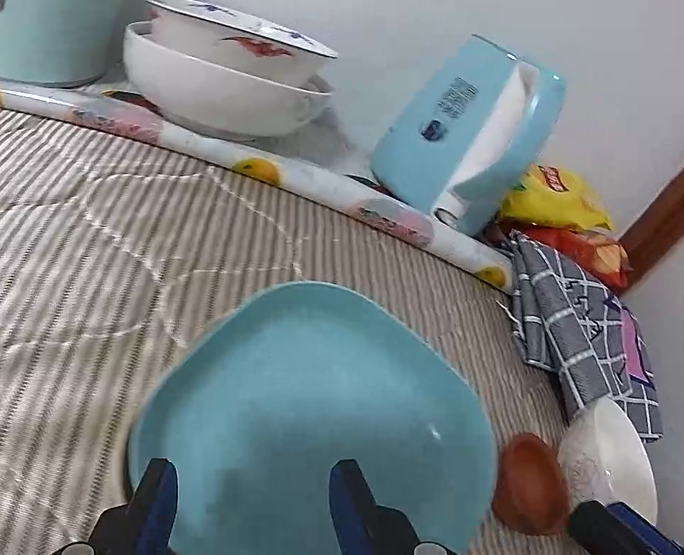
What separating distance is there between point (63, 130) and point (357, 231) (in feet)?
0.85

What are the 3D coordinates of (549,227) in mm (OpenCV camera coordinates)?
(265, -72, 513)

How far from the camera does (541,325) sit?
1.280 feet

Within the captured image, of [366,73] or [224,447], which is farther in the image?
[366,73]

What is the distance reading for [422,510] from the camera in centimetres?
17.8

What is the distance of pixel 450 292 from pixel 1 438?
1.172 feet

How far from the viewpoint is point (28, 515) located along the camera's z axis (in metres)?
0.12

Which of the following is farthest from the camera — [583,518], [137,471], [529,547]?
[529,547]

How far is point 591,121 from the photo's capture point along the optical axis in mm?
537

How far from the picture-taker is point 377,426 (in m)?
0.20

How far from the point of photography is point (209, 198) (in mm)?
308

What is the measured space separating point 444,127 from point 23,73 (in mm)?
390

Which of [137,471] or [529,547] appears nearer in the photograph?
[137,471]

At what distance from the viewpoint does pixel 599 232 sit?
500 mm

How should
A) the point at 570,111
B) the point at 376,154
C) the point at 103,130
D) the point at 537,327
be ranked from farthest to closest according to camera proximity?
the point at 570,111, the point at 376,154, the point at 537,327, the point at 103,130

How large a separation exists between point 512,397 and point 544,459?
0.07m

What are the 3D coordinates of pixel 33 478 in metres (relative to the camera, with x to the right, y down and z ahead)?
(-0.122, 0.078, 0.129)

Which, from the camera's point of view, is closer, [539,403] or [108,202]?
[108,202]

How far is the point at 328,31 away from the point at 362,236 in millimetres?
262

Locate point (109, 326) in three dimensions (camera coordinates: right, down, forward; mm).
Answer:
(-116, 22, 197)

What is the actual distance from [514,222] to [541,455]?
1.046ft

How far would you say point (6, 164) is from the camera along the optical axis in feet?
0.77

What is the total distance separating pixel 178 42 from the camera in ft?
0.96
